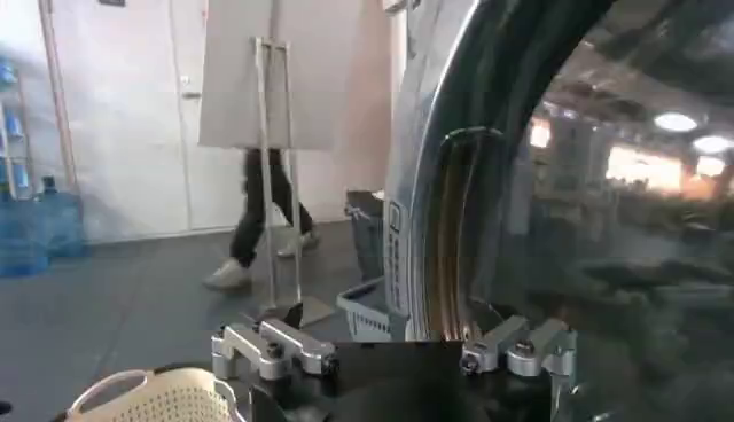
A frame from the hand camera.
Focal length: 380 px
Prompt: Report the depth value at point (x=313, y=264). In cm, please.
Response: About 225.4 centimeters from the camera.

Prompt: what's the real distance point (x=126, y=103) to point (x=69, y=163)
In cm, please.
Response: Around 61.7 centimeters.

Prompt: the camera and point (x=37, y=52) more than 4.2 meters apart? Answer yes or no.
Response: no

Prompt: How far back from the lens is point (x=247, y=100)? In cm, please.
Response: Depth: 137.0 centimeters.

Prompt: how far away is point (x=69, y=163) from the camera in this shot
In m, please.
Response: Somewhere near 2.852 meters.

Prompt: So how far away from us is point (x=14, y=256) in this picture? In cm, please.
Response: 227.2 centimeters.

